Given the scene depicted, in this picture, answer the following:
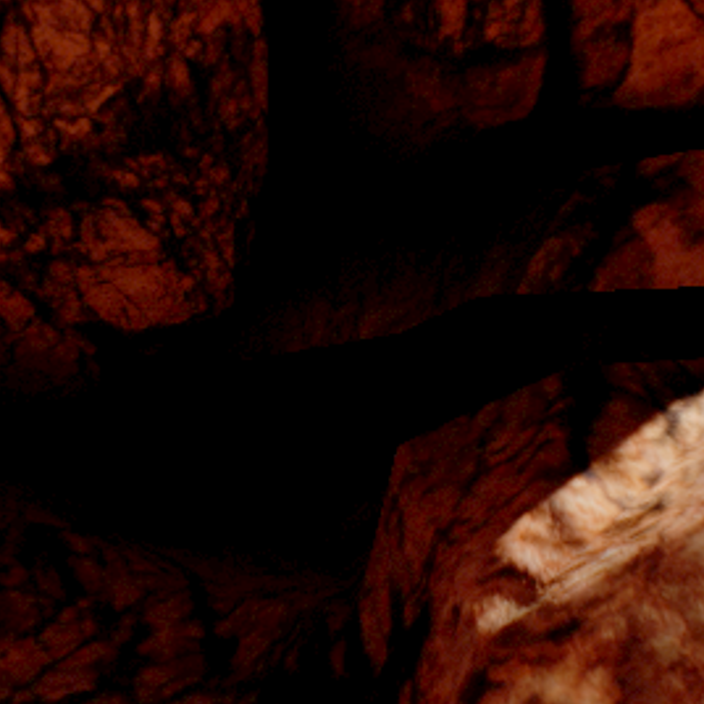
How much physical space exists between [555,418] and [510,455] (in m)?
0.35

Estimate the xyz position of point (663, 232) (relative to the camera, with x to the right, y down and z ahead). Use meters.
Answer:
(2.49, -0.98, 6.73)

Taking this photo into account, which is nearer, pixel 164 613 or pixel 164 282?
pixel 164 613

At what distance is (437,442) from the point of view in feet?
18.4

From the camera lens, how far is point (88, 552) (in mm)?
7081

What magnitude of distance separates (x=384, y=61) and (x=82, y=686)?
5423 mm

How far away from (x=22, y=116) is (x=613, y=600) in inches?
216

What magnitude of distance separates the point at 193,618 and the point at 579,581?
11.3 ft

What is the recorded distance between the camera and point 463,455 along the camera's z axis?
5.34 meters

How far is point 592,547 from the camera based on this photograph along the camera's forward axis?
4433mm

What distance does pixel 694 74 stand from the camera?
7098mm

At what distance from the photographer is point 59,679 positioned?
6.10 meters

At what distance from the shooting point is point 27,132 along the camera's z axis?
6.66 m

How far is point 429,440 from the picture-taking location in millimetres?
5675

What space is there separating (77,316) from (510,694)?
583cm

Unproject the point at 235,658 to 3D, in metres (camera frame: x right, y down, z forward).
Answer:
(-0.84, 2.14, 6.14)

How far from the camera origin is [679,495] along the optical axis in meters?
4.42

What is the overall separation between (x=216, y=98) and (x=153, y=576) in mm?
3877

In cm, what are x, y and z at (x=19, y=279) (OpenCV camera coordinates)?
(-317, -71, 791)
